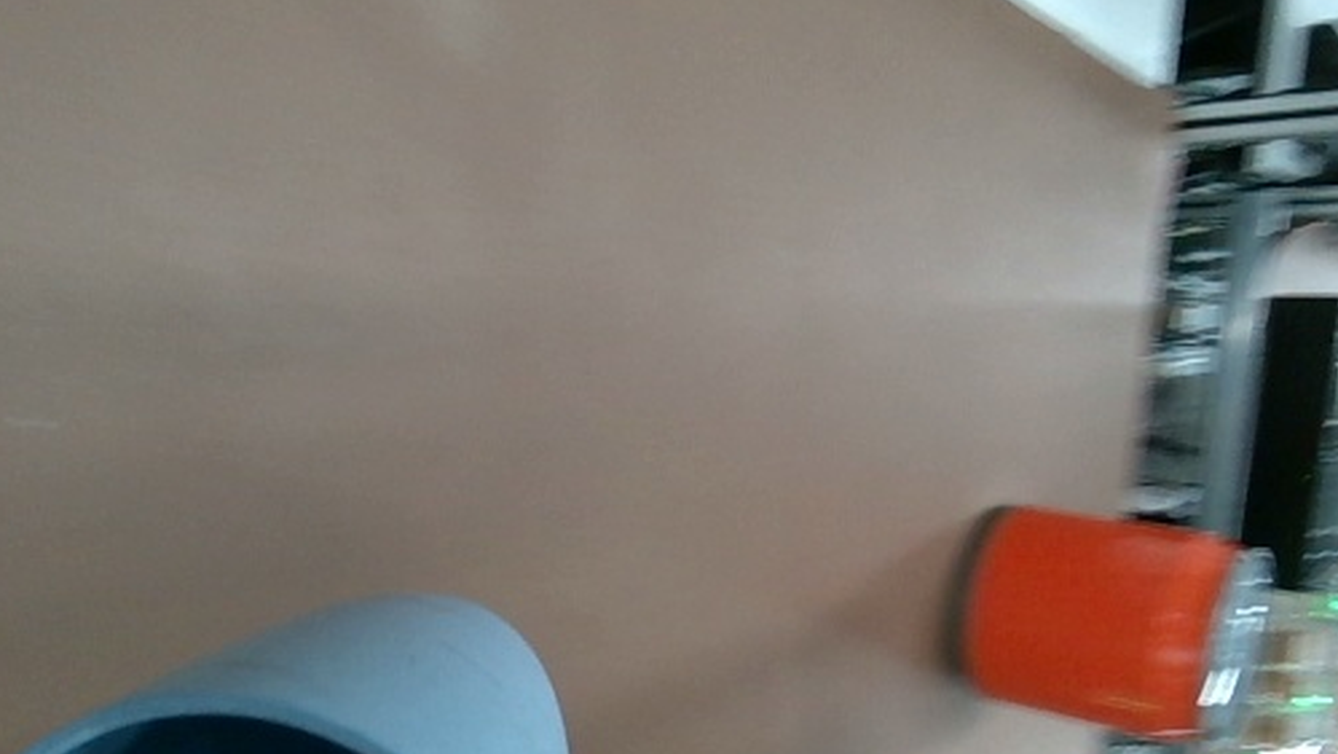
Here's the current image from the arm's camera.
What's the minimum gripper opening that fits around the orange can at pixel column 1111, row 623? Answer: 16.4 cm
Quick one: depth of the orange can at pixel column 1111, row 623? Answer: 81.6 cm
